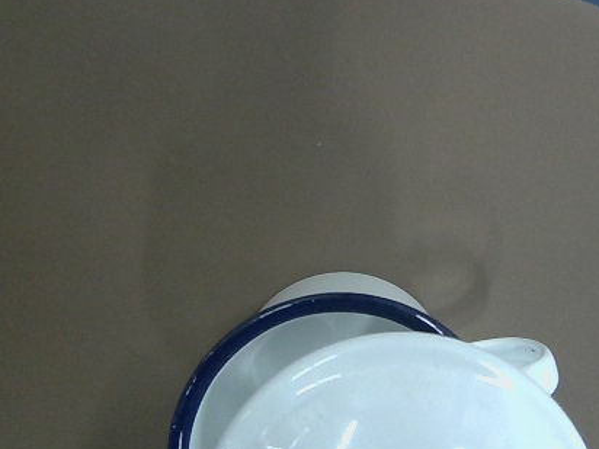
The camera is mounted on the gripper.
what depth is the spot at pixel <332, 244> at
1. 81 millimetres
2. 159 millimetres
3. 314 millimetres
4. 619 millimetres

3

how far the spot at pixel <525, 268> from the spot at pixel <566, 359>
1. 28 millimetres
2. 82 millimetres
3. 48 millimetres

3

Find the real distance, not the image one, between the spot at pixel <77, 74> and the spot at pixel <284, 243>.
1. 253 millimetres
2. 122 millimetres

2

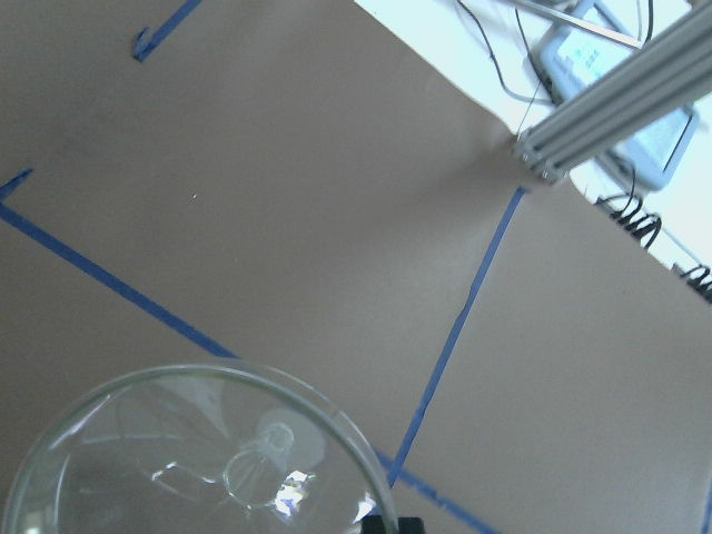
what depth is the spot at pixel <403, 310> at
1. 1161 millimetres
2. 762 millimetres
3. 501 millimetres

3

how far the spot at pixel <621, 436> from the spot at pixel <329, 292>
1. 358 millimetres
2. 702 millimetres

1

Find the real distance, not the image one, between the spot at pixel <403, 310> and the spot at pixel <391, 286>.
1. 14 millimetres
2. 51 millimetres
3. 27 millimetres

3

